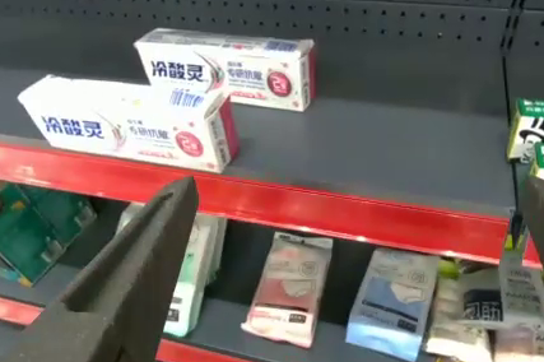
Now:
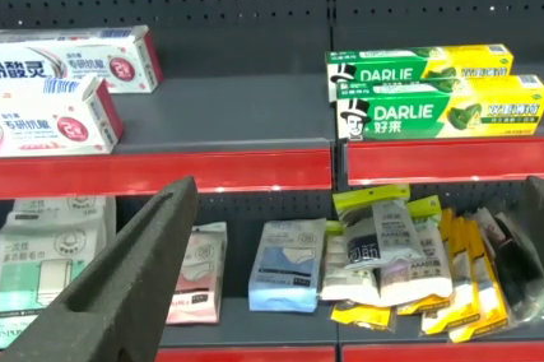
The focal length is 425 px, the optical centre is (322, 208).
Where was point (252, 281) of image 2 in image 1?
[354, 312]
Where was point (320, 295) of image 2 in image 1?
[425, 344]
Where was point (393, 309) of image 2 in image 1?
out of view
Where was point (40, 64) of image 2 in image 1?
[200, 68]
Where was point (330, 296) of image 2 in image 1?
[436, 348]
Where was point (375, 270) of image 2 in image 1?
[490, 331]
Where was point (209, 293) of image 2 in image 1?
[307, 315]
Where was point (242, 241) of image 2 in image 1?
[348, 265]
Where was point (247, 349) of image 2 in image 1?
out of view
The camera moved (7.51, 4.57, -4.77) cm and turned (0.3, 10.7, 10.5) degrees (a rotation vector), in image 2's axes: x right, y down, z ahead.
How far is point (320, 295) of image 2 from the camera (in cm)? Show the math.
Match in image 1: (425, 344)
Lens distortion: small
Without the rotation = (425, 344) rotated by (-0.3, -10.7, -10.5) degrees = (367, 329)
Disparity in x = 367 − 320 = 47 px
Pixels from centre = 367 − 322 = 45 px
Depth = (focal length × move right − pixels from centre × move ahead) ÷ disparity = (425 × 7.51 − 45 × (-4.77)) ÷ 47 = (3191.75 − (-214.65)) ÷ 47 = 3406.4 ÷ 47 = 72.5 cm
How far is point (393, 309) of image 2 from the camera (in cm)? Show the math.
Match in image 1: out of view, so can't triangulate
Estimated depth ≈ 73.8 cm
